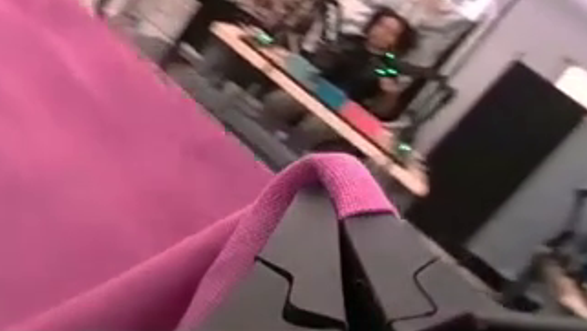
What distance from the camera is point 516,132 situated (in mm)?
4205

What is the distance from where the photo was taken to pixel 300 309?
0.064 meters

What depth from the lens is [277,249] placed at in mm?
78

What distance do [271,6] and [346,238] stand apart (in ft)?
12.597

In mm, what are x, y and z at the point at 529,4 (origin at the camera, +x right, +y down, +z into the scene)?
(1694, -1164, 4263)

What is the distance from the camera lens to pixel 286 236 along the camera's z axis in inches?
3.24

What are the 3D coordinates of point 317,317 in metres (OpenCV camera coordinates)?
(0.002, 0.016, 0.063)

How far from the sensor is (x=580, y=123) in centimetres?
410.7

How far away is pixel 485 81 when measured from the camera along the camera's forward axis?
168.99 inches

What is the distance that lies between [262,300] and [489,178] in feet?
14.413

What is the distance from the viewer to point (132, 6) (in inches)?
142.28

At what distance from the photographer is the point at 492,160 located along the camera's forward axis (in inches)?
166.71

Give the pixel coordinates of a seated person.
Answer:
[373, 55]
